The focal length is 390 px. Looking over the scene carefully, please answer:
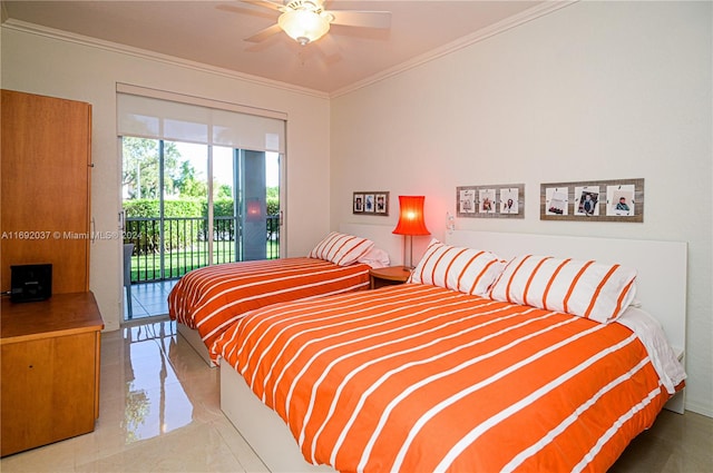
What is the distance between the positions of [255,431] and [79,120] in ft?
8.28

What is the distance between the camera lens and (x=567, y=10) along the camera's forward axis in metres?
2.67

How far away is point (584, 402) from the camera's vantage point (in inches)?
53.3

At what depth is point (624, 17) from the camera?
2434 millimetres

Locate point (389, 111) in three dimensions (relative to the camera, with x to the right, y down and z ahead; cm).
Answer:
(35, -133, 415)

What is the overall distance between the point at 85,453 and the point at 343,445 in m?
1.47

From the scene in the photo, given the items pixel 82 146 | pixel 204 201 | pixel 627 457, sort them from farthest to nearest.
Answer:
pixel 204 201 > pixel 82 146 > pixel 627 457

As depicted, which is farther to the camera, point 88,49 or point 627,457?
point 88,49

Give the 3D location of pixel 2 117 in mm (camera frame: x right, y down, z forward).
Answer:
(-2337, -787, 2562)

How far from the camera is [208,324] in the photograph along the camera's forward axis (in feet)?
9.02

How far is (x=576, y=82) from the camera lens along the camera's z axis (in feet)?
8.71

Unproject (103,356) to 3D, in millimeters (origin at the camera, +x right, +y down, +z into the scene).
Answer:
(-1997, 948, 3057)

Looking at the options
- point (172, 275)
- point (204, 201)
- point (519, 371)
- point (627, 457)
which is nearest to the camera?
point (519, 371)

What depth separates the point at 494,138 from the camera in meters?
3.17

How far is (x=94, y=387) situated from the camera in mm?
2041

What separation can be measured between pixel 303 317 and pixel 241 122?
3.19 m

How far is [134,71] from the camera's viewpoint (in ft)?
12.1

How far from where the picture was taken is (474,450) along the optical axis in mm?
1005

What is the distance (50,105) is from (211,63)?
1.69 m

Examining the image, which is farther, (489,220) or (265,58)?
(265,58)

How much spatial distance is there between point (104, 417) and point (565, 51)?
3729mm

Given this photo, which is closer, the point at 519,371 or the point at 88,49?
the point at 519,371

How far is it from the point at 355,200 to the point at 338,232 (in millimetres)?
488
